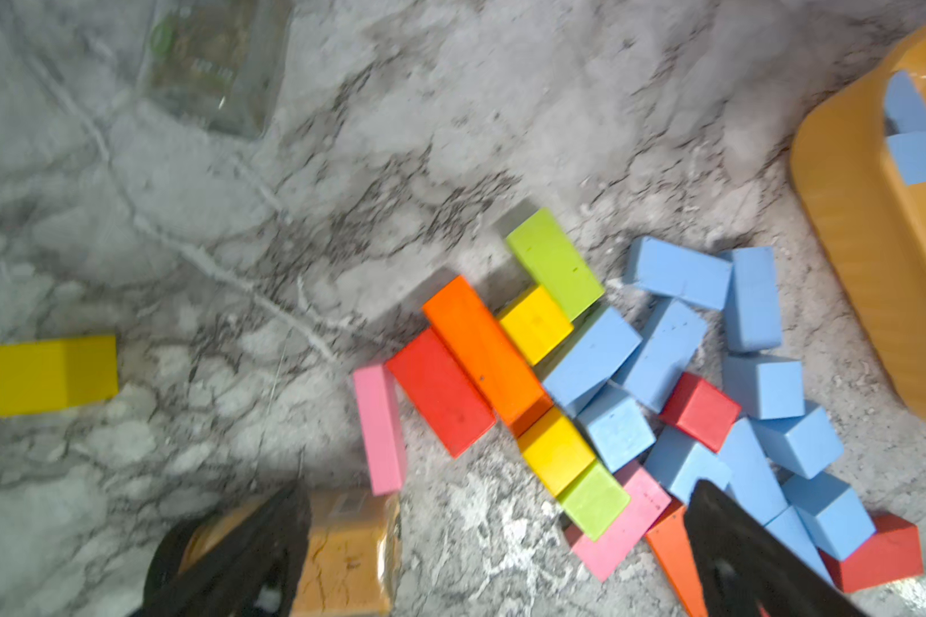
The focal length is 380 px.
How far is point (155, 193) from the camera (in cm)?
20.5
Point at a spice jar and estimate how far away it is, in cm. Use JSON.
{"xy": [215, 50], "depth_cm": 17.4}
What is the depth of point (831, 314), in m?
0.254
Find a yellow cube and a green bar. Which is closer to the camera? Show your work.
Yellow cube: pixel (55, 373), depth: about 17.2 cm
Green bar: pixel (538, 242), depth: about 21.5 cm
Depths: 17.2 < 21.5
Closer to the camera: yellow cube
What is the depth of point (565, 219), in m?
0.233
